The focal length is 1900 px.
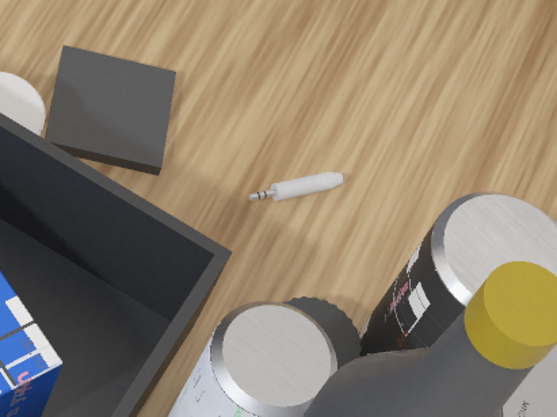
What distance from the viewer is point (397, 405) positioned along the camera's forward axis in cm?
65.5

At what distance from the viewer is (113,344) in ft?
2.926

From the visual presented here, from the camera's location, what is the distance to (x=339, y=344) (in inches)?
35.51

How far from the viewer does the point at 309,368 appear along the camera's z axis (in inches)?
30.01

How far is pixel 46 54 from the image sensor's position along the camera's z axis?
38.10 inches

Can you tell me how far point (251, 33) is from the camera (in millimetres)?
1010

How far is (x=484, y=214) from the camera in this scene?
0.839m
